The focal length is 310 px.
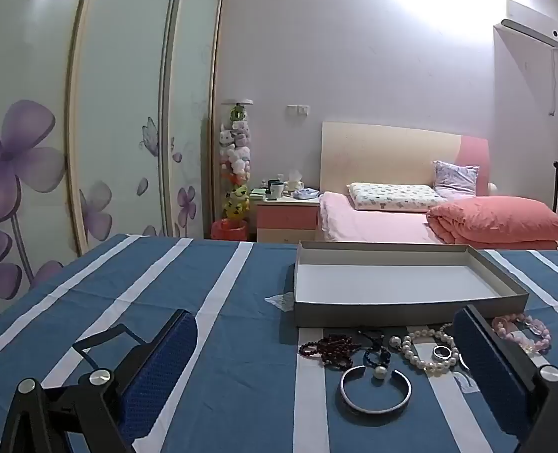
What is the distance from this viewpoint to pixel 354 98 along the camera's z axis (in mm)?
2281

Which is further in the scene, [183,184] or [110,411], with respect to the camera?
[183,184]

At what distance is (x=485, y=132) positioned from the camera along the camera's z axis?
2.23 m

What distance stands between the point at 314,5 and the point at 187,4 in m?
1.12

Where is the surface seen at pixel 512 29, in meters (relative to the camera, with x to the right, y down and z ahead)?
(2.106, -1.893, 1.808)

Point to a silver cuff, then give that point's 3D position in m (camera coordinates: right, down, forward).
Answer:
(375, 392), at (0.084, 0.156, 0.247)

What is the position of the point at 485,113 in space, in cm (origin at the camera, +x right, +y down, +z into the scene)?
(181.7, -102.7, 217.9)

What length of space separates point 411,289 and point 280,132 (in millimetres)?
2161

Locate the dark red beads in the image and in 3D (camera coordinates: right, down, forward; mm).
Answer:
[326,346], at (48, 129, 310)

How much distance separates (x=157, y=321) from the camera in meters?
0.36

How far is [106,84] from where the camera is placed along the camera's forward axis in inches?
40.10

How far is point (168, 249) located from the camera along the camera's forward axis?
585mm

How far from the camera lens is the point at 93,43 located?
2.805 ft

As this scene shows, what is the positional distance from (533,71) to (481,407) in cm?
337.4

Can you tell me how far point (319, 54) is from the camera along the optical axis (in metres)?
2.20

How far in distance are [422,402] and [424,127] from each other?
8.300 feet

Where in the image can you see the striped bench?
(237, 421)

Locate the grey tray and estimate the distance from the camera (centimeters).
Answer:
(400, 284), 44.8 centimeters

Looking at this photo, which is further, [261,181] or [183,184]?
[261,181]

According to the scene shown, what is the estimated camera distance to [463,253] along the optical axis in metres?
0.51
